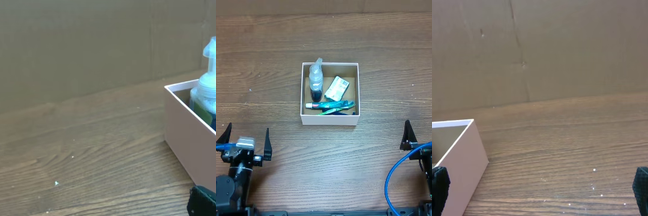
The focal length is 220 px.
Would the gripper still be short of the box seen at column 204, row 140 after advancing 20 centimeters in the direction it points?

no

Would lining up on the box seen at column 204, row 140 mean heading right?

yes

